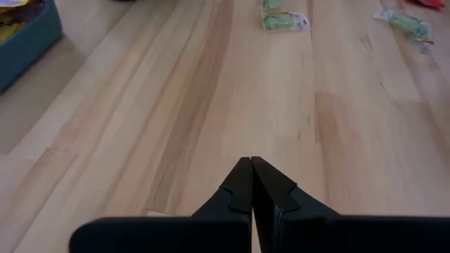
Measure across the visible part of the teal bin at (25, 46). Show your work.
Physical size ≈ 2.9 cm
Edge pixels: (15, 33), (38, 56)
Size in the image = √((38 − 15)² + (56 − 33)²) = 33 px
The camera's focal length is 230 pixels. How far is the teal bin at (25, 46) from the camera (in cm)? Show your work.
Depth = focal length × physical size / size in the image = 230 × 2.9 / 33 = 20.2 cm
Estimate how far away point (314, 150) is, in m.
0.213
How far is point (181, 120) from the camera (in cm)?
21.4
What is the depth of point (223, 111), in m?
0.227
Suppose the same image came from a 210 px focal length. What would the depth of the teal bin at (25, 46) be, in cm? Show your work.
Depth = focal length × physical size / size in the image = 210 × 2.9 / 33 = 18.5 cm
